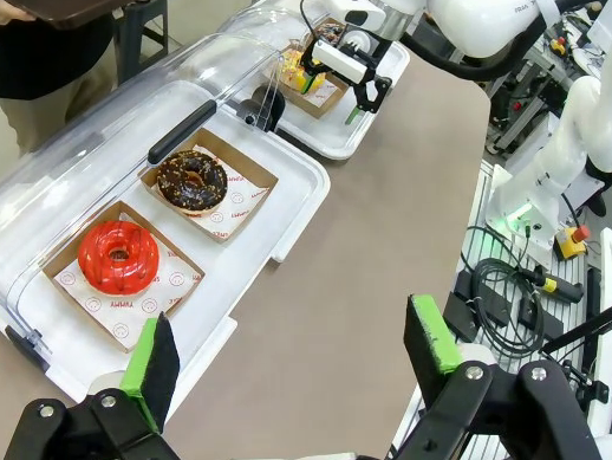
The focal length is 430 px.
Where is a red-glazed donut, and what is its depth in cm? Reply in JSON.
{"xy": [118, 254], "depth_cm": 49.9}
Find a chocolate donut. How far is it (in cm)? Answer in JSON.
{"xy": [193, 180], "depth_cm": 59.1}
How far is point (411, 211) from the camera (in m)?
0.790
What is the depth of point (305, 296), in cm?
58.7
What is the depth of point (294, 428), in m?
0.463
